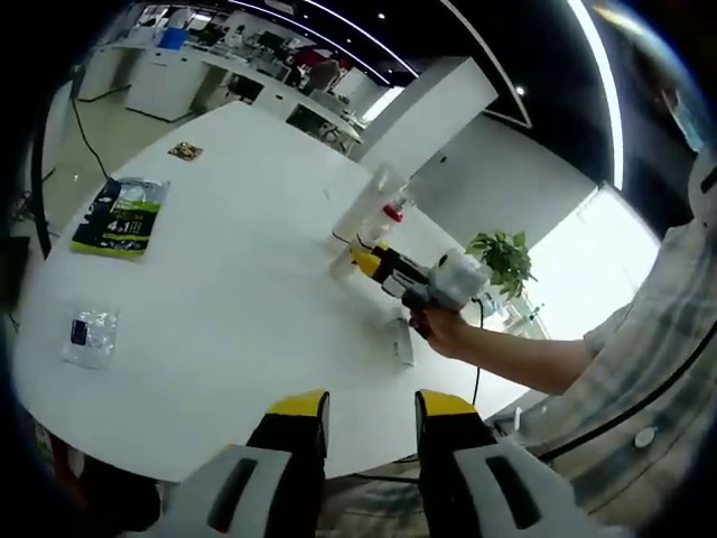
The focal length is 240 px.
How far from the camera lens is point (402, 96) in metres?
2.248

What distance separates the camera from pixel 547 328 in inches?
70.88

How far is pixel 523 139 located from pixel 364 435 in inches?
141.27

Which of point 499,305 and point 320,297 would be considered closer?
point 320,297

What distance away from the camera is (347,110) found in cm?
378.9

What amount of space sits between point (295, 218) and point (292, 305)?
0.201 m

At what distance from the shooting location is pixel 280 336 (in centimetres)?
24.9

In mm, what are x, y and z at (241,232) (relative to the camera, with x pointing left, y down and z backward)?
(184, -73, -301)

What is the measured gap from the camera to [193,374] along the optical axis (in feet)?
0.504

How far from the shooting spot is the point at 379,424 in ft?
0.839

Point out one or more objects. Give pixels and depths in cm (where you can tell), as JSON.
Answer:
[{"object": "small clear pouch", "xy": [90, 334]}, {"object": "green packet", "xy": [121, 216]}, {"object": "white table", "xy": [224, 280], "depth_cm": 23.7}]

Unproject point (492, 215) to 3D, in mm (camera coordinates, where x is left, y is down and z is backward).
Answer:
(-1481, -810, -2486)

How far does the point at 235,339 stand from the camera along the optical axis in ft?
0.681

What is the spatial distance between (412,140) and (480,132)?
1344mm

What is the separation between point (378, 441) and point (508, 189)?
3.026m

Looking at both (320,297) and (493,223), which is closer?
(320,297)

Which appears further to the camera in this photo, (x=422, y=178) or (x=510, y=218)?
(x=422, y=178)

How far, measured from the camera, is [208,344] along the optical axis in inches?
7.17
